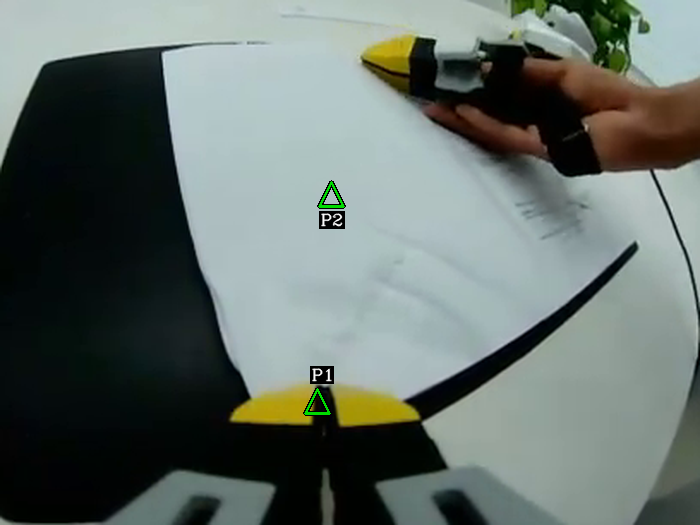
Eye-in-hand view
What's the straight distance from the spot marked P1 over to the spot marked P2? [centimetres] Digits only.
11.3
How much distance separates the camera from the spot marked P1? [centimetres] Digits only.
10.4
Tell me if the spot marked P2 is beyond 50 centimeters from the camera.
No.
